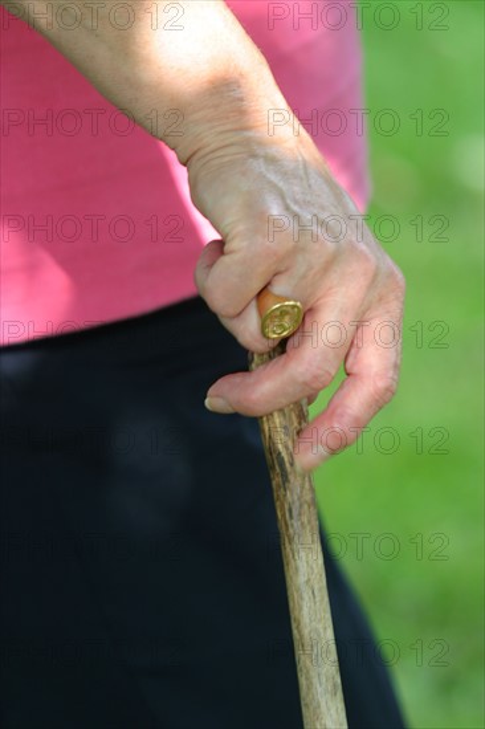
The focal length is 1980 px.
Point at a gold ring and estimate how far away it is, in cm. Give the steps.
Pixel: (278, 314)
Endpoints: (260, 292), (292, 333)
Span in pixels = √((292 - 260)² + (333 - 292)²) = 52 px
Actual span ≈ 1.8 cm
Distance from the camera = focal length · actual span / span in pixels = 1980 · 1.8 / 52 = 68.5 cm
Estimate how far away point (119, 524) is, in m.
0.820
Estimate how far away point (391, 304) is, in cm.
71.3
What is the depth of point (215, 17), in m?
0.667
